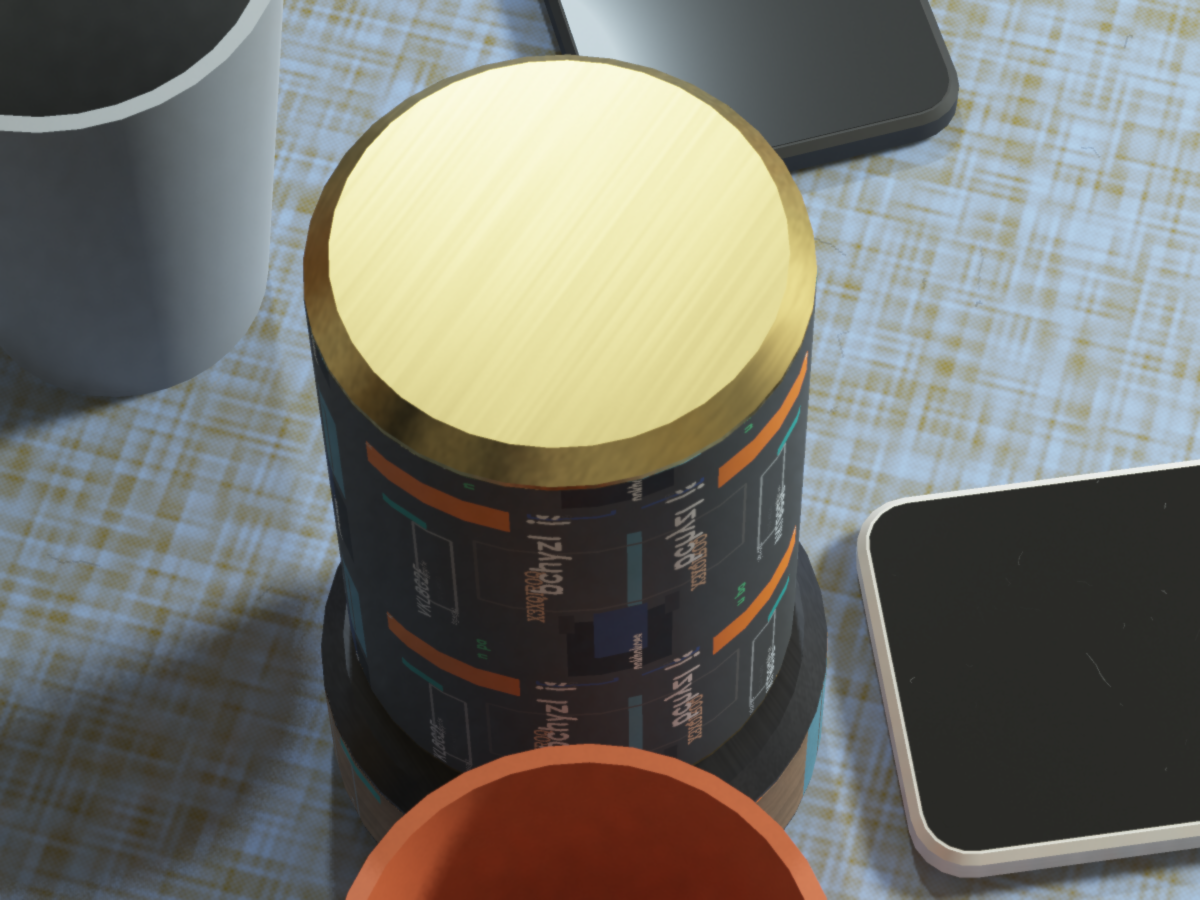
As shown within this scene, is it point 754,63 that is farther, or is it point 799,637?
point 754,63

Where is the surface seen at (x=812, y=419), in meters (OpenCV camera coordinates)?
(0.039, -0.006, 0.712)

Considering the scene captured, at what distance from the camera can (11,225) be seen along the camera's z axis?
0.655 m

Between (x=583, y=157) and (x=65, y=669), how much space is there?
173 mm

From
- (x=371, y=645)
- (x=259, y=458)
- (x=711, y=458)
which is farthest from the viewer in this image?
(x=259, y=458)

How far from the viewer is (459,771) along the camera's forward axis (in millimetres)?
633

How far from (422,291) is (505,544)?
38 mm

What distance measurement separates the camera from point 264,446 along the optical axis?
710 mm

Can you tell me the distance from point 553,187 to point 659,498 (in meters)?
0.049

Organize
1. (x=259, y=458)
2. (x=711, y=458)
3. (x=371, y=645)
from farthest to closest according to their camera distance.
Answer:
(x=259, y=458) → (x=371, y=645) → (x=711, y=458)

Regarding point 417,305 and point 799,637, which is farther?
point 799,637

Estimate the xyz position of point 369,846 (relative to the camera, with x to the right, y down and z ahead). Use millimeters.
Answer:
(-40, 68, 670)

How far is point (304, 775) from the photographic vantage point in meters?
0.677

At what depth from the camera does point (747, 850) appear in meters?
0.574

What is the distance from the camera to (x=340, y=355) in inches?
21.72

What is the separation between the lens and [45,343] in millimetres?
699

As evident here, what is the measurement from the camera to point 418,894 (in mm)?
580

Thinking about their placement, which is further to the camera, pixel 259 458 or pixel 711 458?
pixel 259 458

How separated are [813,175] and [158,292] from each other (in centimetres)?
13.3

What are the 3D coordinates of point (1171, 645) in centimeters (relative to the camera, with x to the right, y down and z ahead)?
(9.9, 3.4, 67.8)

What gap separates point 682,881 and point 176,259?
0.153 m

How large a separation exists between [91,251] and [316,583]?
0.248 feet

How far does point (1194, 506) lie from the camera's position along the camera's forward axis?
0.692 meters
